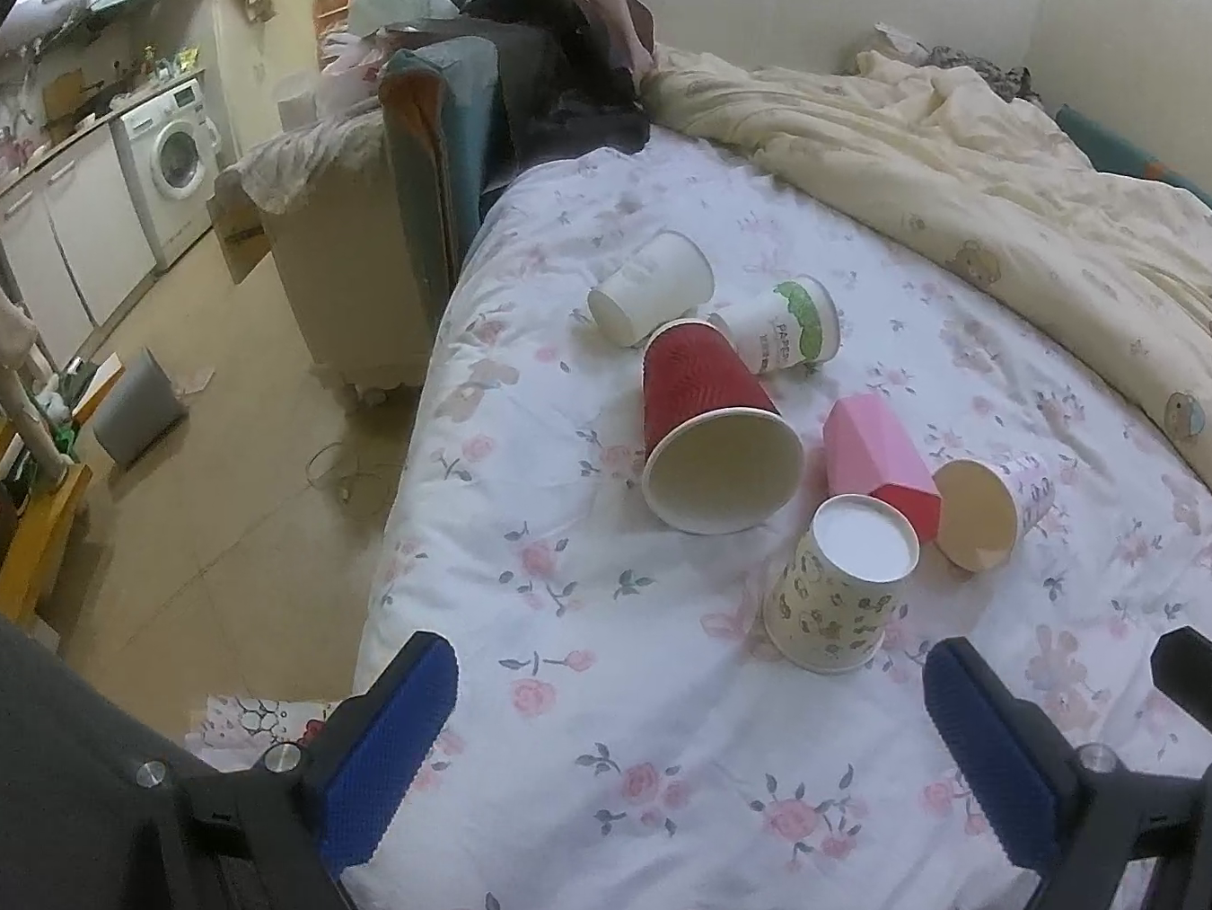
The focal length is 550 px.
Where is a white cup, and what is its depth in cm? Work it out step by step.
Position in the image: (667, 276)
Opposite edges: (602, 333), (701, 252)
Size in the image = √((701 - 602)² + (333 - 252)²) = 128 px
Actual size ≈ 9.9 cm
Depth = focal length × actual size / size in the image = 550 × 9.9 / 128 = 42.5 cm
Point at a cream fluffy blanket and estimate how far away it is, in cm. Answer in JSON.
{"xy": [1121, 267], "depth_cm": 54.5}
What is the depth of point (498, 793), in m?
0.19
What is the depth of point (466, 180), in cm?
47.2
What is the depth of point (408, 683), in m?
0.09
